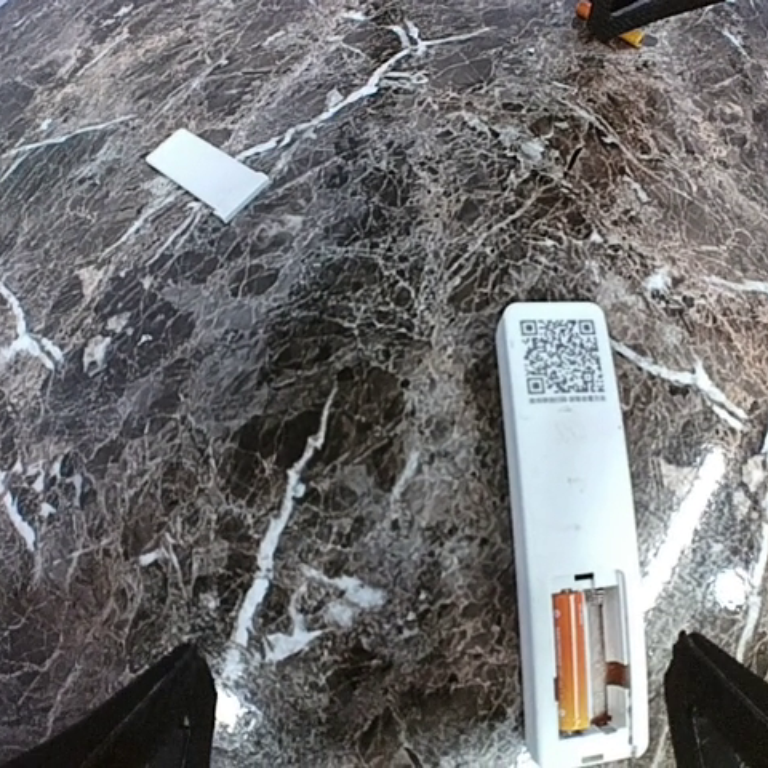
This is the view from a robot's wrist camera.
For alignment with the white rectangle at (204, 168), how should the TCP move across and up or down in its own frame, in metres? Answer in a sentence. Aligning the claw with the white rectangle at (204, 168) in the gripper's own frame takes 0.101 meters to the left and 0.087 meters up.
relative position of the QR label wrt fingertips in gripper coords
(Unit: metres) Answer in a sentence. Head 0.039 meters to the right, 0.028 meters up and 0.100 meters forward.
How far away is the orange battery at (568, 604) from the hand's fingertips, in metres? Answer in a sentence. That's about 0.068 meters.
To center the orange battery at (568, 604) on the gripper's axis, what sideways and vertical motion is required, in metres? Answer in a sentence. The in-plane displacement from the gripper axis to the orange battery at (568, 604) amounts to 0.038 meters to the right and 0.031 meters down.
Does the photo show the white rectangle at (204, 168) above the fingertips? Yes.
